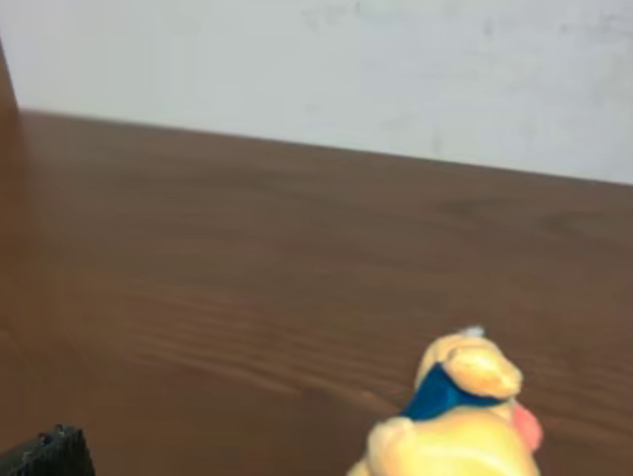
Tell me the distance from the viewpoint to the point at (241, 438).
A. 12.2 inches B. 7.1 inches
A
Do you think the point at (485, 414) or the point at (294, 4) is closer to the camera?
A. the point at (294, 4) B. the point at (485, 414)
B
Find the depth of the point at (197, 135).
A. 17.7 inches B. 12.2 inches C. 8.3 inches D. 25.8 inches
D
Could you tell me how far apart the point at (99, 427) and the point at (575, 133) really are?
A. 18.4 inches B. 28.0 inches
A
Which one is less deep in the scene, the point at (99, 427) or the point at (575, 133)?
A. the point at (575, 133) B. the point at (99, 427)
B
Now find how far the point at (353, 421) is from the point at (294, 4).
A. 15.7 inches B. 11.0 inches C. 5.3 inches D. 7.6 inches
A
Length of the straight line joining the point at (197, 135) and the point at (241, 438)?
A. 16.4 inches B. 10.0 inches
A
